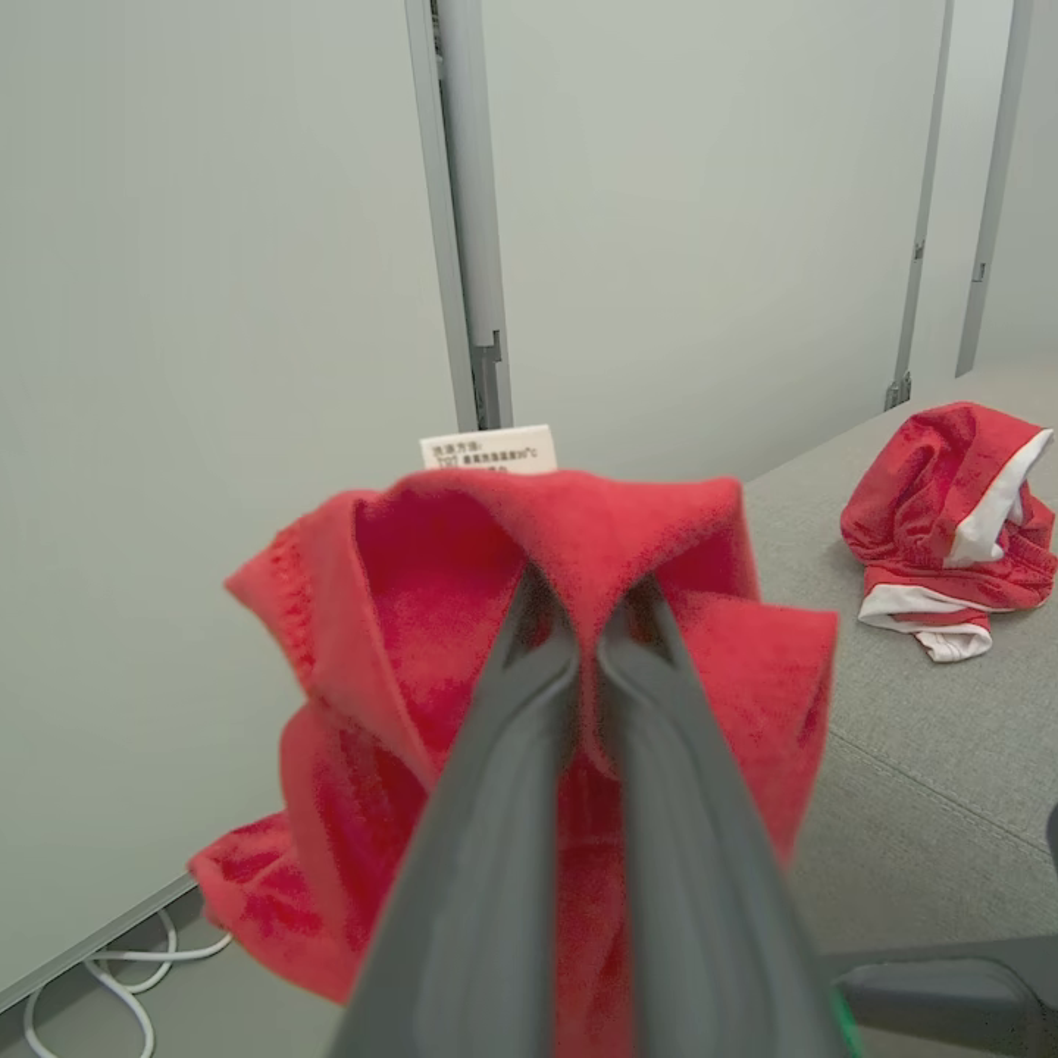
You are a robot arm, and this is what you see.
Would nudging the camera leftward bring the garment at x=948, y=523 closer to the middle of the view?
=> no
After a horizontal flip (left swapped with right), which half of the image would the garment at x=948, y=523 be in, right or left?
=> left
